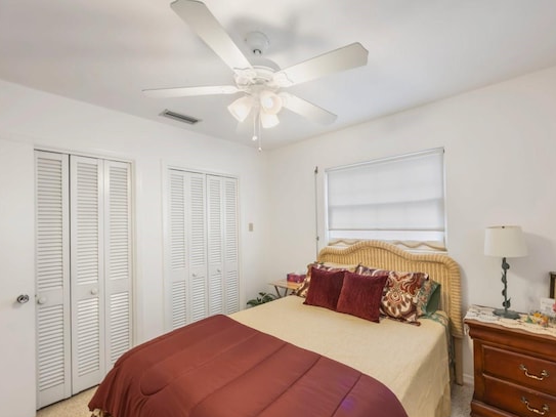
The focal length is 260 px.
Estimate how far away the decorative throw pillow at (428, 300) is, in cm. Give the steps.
Endpoints: (430, 279), (428, 315)
Physical span ≈ 31.5 cm
Apparent span = sqrt((430 - 428)^2 + (315 - 279)^2) = 36 px
Distance from the camera = focal length * physical span / apparent span = 260 * 31.5 / 36 = 227.5 cm
